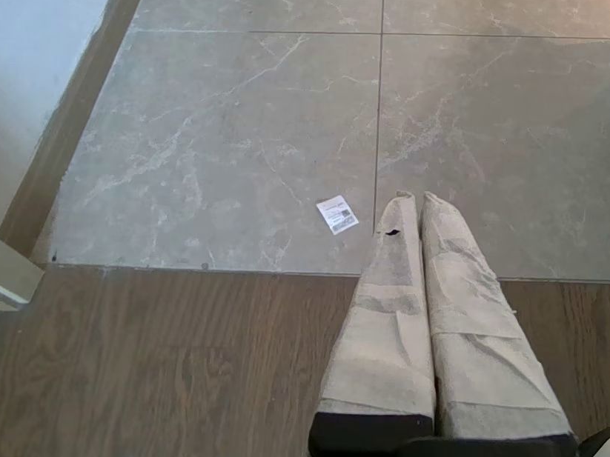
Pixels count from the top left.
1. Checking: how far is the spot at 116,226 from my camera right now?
It's roughly 0.916 metres from the lens.
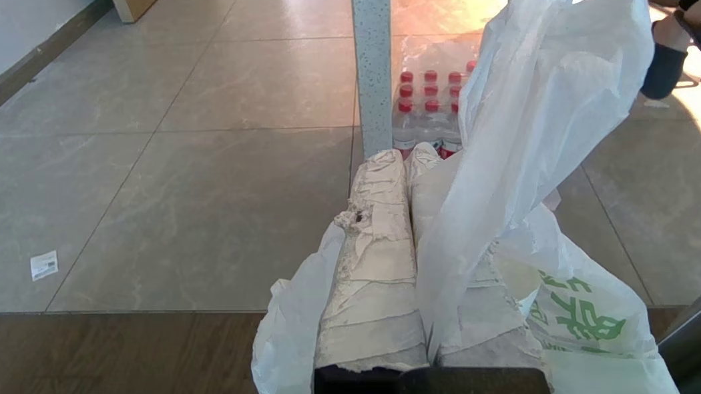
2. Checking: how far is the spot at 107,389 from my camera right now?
It's roughly 0.790 metres from the lens.
